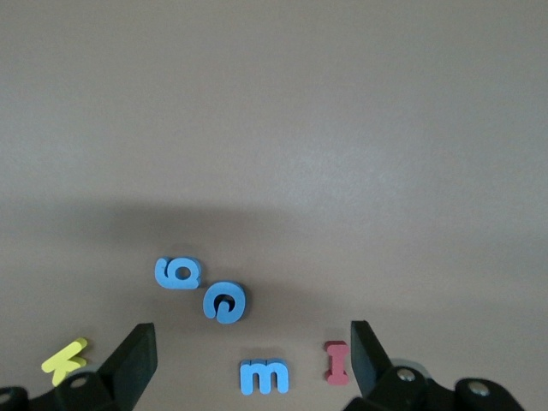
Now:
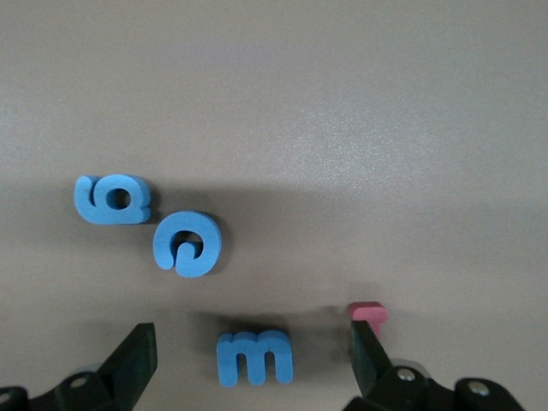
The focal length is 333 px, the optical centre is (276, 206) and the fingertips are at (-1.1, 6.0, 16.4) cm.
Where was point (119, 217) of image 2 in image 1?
[182, 285]
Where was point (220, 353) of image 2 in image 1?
[242, 372]
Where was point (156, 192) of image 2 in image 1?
[205, 268]
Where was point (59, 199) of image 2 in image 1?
[143, 271]
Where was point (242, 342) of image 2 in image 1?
[256, 365]
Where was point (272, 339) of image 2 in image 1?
[276, 364]
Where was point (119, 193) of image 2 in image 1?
[183, 270]
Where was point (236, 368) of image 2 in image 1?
[252, 382]
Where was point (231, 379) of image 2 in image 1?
[249, 390]
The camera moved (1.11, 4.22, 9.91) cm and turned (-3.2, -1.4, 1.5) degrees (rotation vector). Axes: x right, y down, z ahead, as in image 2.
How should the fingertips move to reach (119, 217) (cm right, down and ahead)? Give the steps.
Same point in image 1: (182, 285)
Lens distortion: small
Without the rotation = (182, 285) rotated by (3.2, 1.4, -1.5) degrees = (194, 267)
Parallax in x = 194 − 119 = 75 px
Pixels from centre = 194 − 276 = -82 px
Depth = (focal length × move right − pixels from centre × move ahead) / parallax = (333 × 1.11 − (-82) × 9.91) / 75 = (369.63 − (-812.62)) / 75 = 1182.25 / 75 = 15.8 cm
Right of the camera = (x − centre x) × depth / focal length = (119 − 276) × 15.8 / 333 = -7.4 cm
Down from the camera = (y − centre y) × depth / focal length = (217 − 206) × 15.8 / 333 = 0.5 cm
From the fingertips = (right, down, depth) − fingertips = (-7.4, 0.5, 15.8) − (-1.1, 6.0, 16.4) = (-6.3, -5.5, -0.6) cm
Is that point where the fingertips would close? no
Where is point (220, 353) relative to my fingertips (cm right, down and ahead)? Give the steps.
Same point in image 1: (242, 372)
Lens distortion: small
Without the rotation = (242, 372) rotated by (3.2, 1.4, -1.5) degrees = (255, 350)
Parallax in x = 255 − 220 = 35 px
Pixels from centre = 255 − 276 = -21 px
Depth = (focal length × move right − pixels from centre × move ahead) / parallax = (333 × 1.11 − (-21) × 9.91) / 35 = (369.63 − (-208.11)) / 35 = 577.74 / 35 = 16.5 cm
Right of the camera = (x − centre x) × depth / focal length = (220 − 276) × 16.5 / 333 = -2.8 cm
Down from the camera = (y − centre y) × depth / focal length = (353 − 206) × 16.5 / 333 = 7.3 cm
From the fingertips = (right, down, depth) − fingertips = (-2.8, 7.3, 16.5) − (-1.1, 6.0, 16.4) = (-1.7, 1.3, 0.1) cm
Is that point where the fingertips would close? maybe
